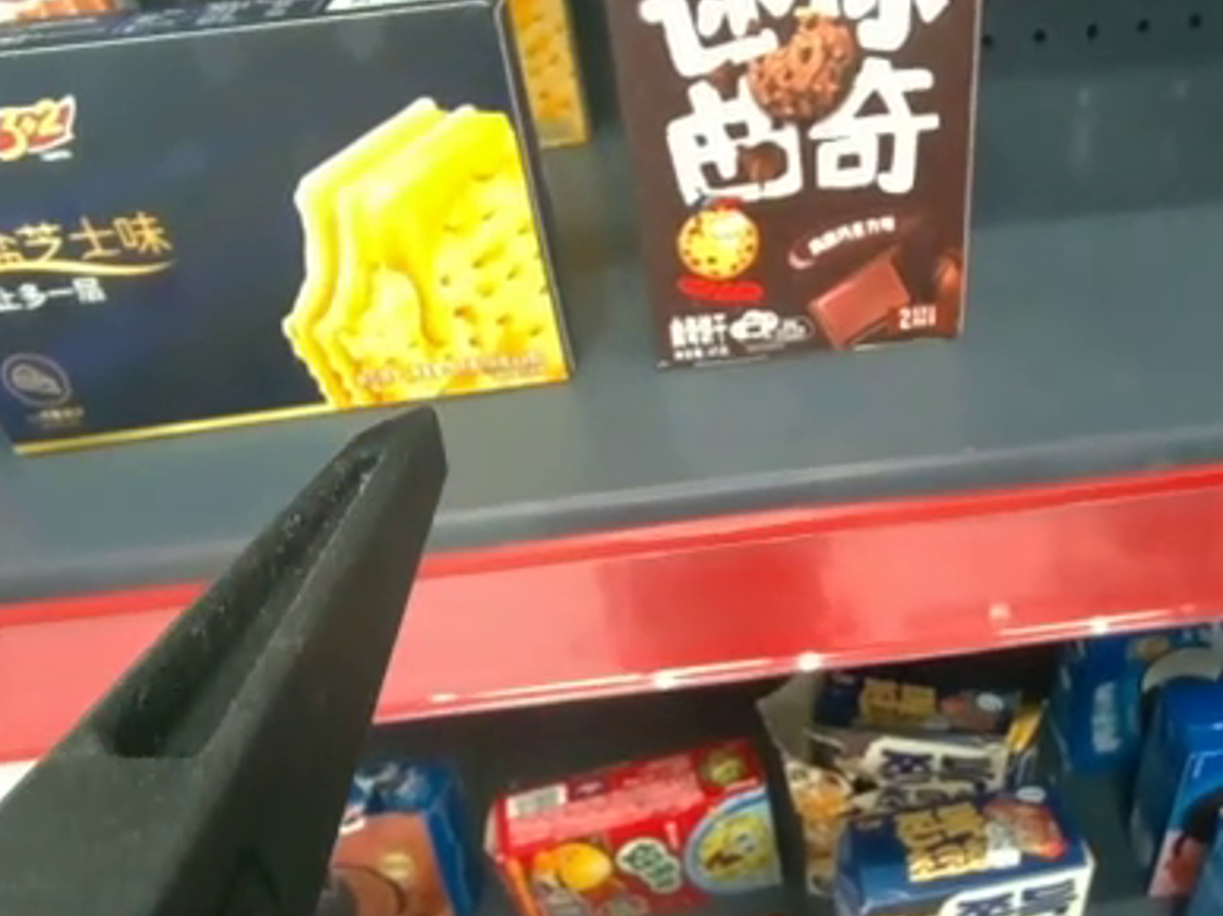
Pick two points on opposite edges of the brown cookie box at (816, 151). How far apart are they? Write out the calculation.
Actual size ≈ 8.8 cm
Edge pixels: (630, 151), (971, 151)
Size in the image = 971 - 630 = 341 px
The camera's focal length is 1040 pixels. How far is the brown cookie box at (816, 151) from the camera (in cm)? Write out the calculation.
Depth = focal length · actual size / size in the image = 1040 · 8.8 / 341 = 26.8 cm
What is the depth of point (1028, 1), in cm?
45.4
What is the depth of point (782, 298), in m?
0.287
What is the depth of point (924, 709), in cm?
53.1
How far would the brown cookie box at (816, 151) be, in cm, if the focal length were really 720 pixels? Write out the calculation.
Depth = focal length · actual size / size in the image = 720 · 8.8 / 341 = 18.6 cm
